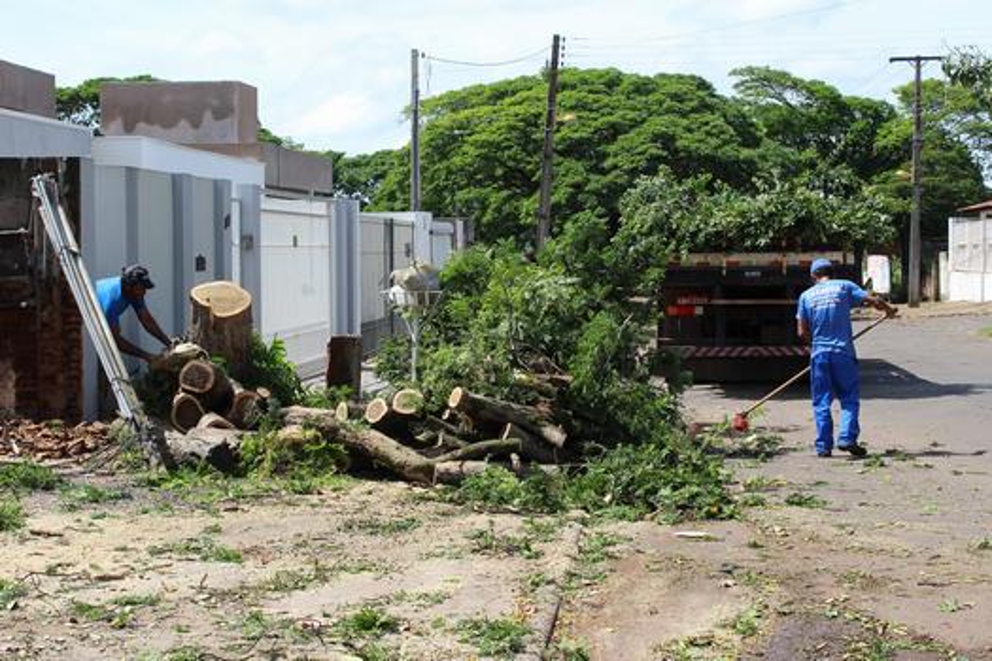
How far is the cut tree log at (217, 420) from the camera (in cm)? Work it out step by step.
Endpoints: (195, 425), (235, 427)
True size ≈ 30.9 cm
Size in the image = √((235 - 195)² + (427 - 425)²) = 40 px
Focal length ≈ 1460 px
Distance = focal length × true size / size in the image = 1460 × 30.9 / 40 = 1127.8 cm
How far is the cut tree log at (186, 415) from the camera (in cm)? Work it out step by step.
Endpoints: (183, 392), (184, 433)
True size ≈ 33.1 cm
Size in the image = √((184 - 183)² + (433 - 392)²) = 41 px
Distance = focal length × true size / size in the image = 1460 × 33.1 / 41 = 1178.7 cm
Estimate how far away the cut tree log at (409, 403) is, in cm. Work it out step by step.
Endpoints: (390, 401), (424, 401)
True size ≈ 25.0 cm
Size in the image = 424 - 390 = 34 px
Distance = focal length × true size / size in the image = 1460 × 25.0 / 34 = 1073.5 cm
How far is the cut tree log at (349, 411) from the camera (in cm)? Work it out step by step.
Endpoints: (334, 410), (364, 410)
True size ≈ 22.9 cm
Size in the image = 364 - 334 = 30 px
Distance = focal length × true size / size in the image = 1460 × 22.9 / 30 = 1114.5 cm
